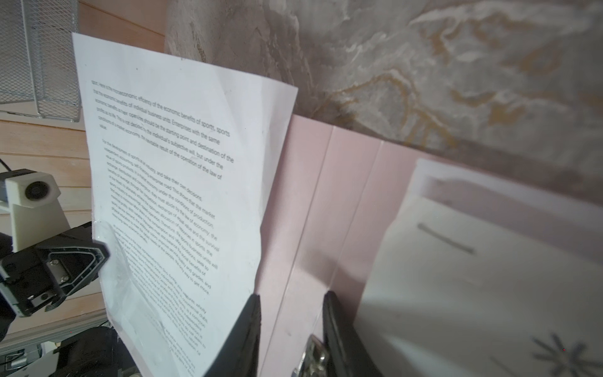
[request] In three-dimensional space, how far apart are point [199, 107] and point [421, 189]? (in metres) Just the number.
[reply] 0.119
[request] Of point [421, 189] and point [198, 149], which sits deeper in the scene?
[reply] point [198, 149]
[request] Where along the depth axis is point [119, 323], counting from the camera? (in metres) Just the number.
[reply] 0.257
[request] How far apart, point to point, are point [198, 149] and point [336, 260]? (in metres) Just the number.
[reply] 0.101
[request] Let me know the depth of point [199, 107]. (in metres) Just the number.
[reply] 0.124
